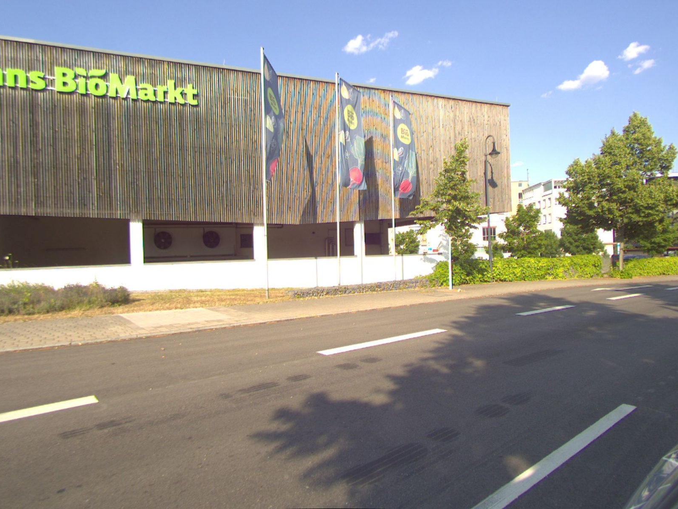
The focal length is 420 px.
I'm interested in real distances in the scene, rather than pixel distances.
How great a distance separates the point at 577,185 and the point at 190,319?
926 inches

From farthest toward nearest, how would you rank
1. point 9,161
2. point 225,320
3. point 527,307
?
point 9,161 → point 527,307 → point 225,320

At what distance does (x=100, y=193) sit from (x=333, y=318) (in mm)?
10548

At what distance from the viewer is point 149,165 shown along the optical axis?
15.5 m

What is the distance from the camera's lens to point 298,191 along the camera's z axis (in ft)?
57.9

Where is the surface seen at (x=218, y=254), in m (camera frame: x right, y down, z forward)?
(-6.46, 0.02, 22.60)

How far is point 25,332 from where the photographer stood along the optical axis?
7.53 m

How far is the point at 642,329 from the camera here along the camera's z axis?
8.01m

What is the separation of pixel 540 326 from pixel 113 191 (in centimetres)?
1431

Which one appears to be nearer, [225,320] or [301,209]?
[225,320]

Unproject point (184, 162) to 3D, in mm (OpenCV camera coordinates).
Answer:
(-5887, -3378, 16022)

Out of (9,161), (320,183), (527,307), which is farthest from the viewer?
(320,183)

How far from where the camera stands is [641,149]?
2398 centimetres

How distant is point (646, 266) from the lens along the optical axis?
2573cm

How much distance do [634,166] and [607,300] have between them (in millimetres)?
14413

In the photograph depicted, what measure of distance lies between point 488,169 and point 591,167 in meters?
6.31

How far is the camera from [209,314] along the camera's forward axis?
31.8ft

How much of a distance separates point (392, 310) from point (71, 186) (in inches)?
469

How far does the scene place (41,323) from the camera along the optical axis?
27.9 ft

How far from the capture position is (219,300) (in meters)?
12.8

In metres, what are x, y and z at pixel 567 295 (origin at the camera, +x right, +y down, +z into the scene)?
(7.67, 1.33, 14.15)

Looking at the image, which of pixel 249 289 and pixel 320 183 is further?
pixel 320 183
